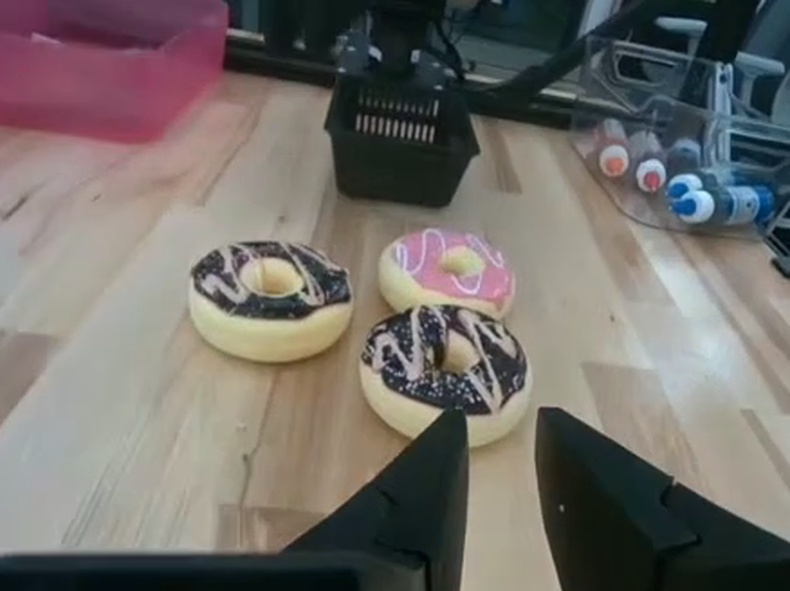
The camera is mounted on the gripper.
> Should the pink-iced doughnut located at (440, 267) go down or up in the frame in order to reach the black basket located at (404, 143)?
Up.
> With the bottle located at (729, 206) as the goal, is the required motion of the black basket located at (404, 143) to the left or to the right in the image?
Right.
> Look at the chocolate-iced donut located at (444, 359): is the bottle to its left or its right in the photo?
Right.
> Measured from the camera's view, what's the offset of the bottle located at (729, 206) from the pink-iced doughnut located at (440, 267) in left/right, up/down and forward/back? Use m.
Right by 0.255 m, then up by 0.073 m, then forward by 0.163 m.
